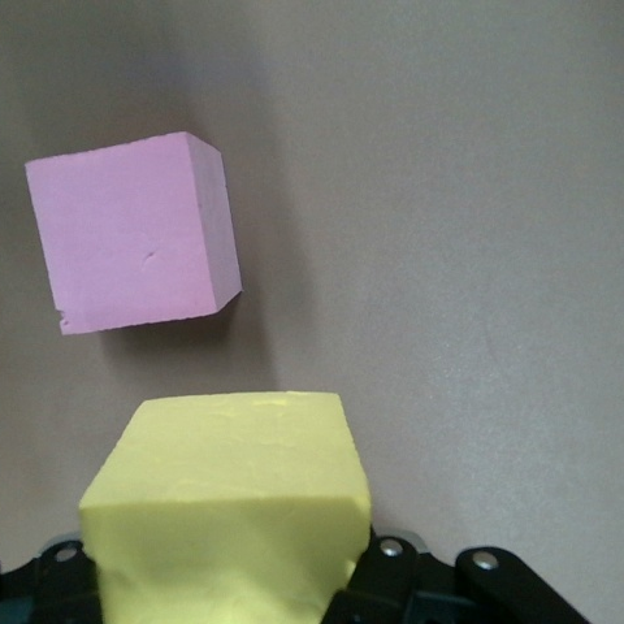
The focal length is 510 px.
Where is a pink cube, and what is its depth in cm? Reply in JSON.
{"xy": [134, 215], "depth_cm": 17.4}
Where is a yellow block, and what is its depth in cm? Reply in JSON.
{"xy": [224, 510], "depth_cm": 10.6}
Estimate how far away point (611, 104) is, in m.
0.208
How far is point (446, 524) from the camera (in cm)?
25.3
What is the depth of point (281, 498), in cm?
10.7
